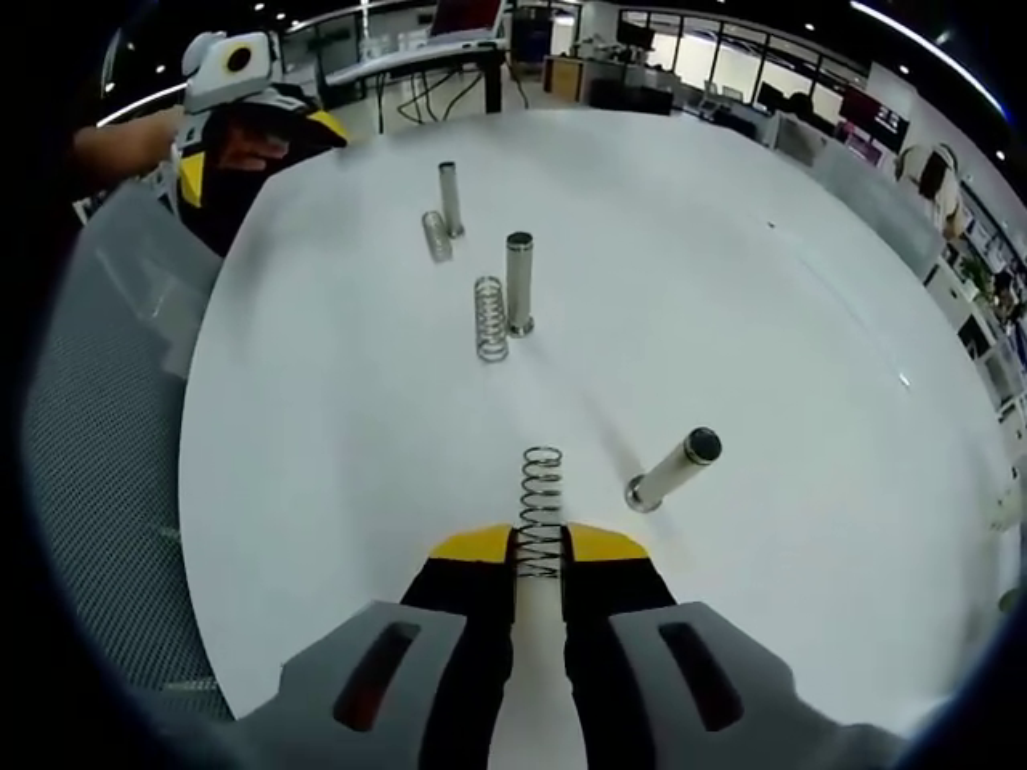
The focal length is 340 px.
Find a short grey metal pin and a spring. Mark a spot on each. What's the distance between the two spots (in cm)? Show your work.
Short grey metal pin: pixel (519, 241), depth ≈ 14.1 cm
Spring: pixel (539, 482), depth ≈ 14.0 cm
Offset in the image plane ≈ 10.4 cm
Depth offset = 14.1 - 14.0 = 0.1 cm
Distance = sqrt(offset in the image plane^2 + depth offset^2) = sqrt(10.4^2 + 0.1^2) = 10.4 cm
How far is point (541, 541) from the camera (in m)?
0.119
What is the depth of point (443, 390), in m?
0.164
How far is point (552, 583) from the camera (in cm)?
11.6
